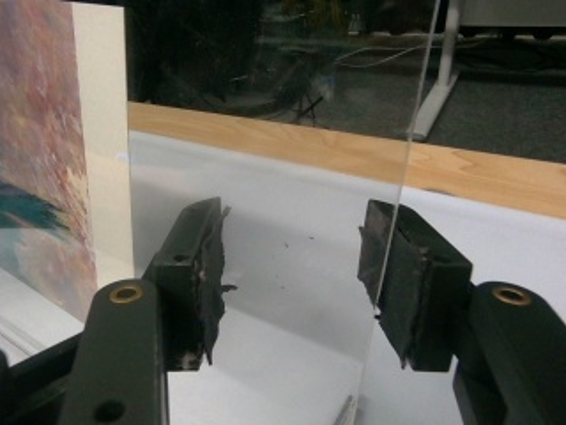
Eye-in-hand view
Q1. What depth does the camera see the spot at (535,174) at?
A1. 325 millimeters

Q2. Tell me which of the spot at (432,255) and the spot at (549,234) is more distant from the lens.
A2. The spot at (549,234)

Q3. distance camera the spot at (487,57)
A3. 1691 millimeters

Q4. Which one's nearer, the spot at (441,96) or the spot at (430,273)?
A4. The spot at (430,273)

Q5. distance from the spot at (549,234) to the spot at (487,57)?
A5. 1730 millimeters

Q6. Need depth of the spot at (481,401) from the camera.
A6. 67 millimeters

